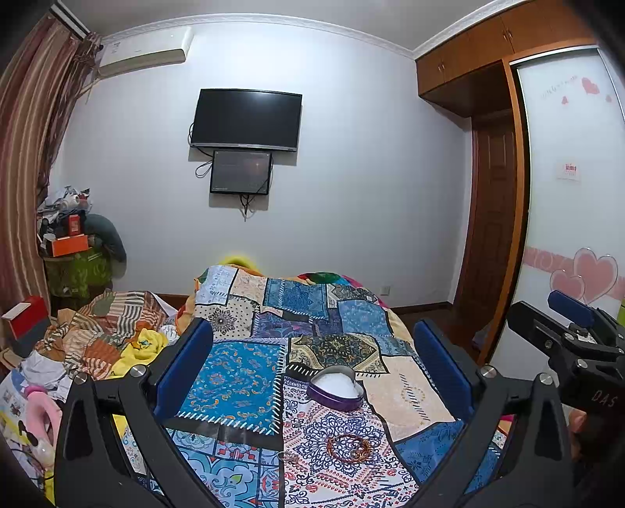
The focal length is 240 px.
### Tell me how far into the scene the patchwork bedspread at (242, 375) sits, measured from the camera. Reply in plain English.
The camera is 0.41 m from the patchwork bedspread at (242, 375).

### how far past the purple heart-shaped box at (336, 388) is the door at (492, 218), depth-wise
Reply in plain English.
Approximately 1.31 m.

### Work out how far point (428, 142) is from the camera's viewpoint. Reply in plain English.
Depth: 1.82 m.

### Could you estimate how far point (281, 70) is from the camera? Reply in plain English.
Roughly 1.41 m.

